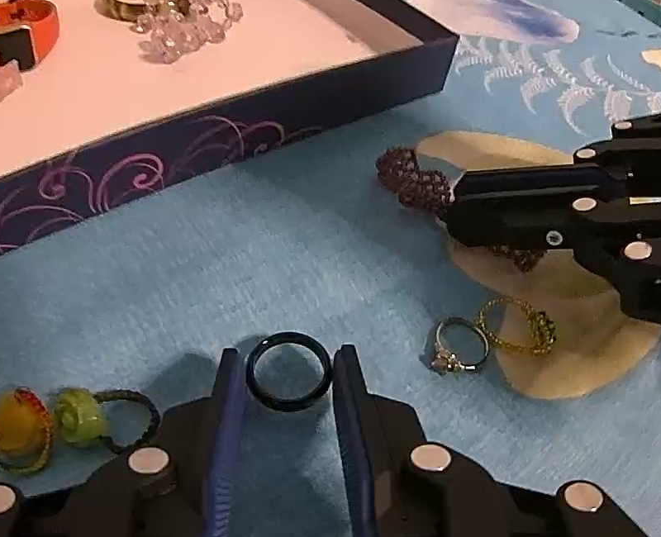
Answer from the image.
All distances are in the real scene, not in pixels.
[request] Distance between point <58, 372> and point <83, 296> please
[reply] Somewhere around 26 mm.
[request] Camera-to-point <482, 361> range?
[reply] About 148 mm from the camera.
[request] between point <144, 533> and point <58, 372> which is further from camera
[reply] point <58, 372>
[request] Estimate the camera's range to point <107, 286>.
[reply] It's about 143 mm away.
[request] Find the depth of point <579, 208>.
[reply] The depth is 132 mm.
